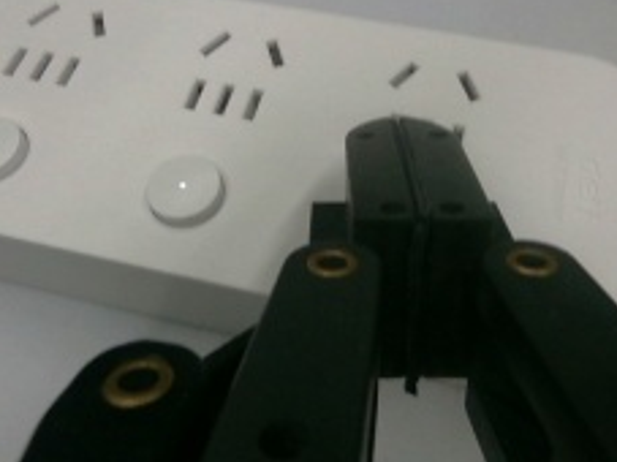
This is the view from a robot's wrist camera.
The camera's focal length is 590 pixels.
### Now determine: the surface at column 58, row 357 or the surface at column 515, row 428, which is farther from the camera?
the surface at column 58, row 357

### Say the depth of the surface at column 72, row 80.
0.130 m

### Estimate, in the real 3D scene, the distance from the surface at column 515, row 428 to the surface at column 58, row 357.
0.102 m

